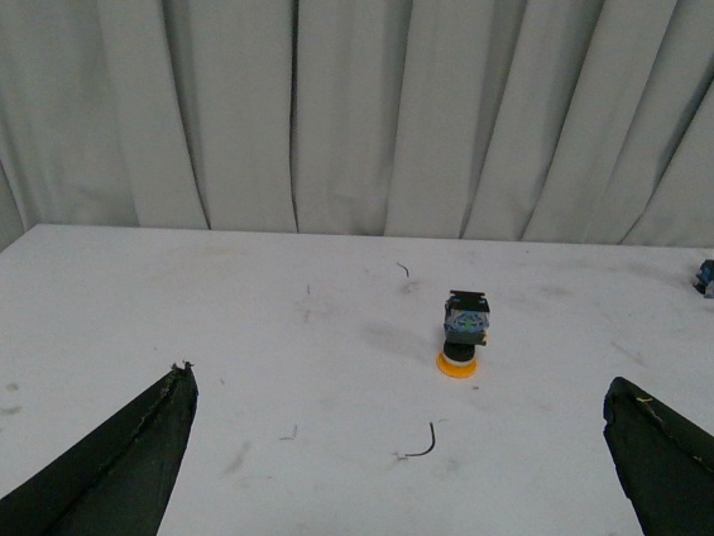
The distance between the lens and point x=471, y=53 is 53.5 centimeters.
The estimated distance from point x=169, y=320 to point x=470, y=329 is 30.6 centimeters.
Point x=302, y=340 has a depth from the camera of 50.5 centimeters.
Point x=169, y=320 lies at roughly 52.4 centimeters from the camera.
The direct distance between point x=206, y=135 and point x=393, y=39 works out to 24.5 centimeters.
